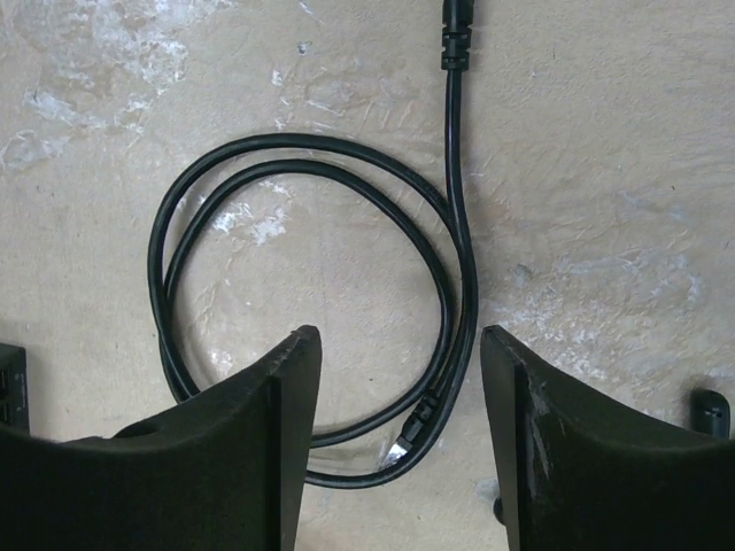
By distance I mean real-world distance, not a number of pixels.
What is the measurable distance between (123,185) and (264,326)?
3.09 inches

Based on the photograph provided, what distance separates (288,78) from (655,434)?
16.4 centimetres

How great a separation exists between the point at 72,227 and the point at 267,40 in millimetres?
111

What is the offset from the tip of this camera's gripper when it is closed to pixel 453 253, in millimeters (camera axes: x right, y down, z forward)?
(23, -37, 40)

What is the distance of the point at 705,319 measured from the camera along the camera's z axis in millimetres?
177

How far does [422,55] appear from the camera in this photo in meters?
0.17

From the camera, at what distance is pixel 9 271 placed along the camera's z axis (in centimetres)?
22.4

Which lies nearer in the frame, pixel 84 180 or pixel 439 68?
pixel 439 68

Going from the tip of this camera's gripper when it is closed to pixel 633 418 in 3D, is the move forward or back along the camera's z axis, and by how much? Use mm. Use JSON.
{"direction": "back", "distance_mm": 71}

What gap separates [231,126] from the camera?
0.627 ft

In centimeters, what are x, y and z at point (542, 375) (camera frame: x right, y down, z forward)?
(3.6, 2.0, 9.9)

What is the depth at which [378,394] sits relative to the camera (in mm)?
208

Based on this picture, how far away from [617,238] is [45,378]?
25.2 cm

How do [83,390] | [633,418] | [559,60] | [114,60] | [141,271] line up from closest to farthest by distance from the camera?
[633,418], [559,60], [114,60], [141,271], [83,390]

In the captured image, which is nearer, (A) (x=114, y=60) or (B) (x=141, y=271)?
(A) (x=114, y=60)

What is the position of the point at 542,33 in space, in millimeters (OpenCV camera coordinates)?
(59, -82, 164)

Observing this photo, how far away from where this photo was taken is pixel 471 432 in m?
0.20

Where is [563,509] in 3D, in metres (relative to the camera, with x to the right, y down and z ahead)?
(0.029, 0.035, 0.072)

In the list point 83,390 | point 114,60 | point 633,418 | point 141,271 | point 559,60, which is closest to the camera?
point 633,418

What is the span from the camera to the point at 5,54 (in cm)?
20.0

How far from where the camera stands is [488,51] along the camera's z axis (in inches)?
6.64

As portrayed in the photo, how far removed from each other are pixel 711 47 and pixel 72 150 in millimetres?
236

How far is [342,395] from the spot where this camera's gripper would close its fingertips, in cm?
7.0

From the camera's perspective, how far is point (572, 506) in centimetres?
6.8

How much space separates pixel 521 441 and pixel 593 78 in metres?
0.13

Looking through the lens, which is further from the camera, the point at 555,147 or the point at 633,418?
the point at 555,147

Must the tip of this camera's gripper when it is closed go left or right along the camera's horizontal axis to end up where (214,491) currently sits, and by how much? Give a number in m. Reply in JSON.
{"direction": "left", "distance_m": 0.030}
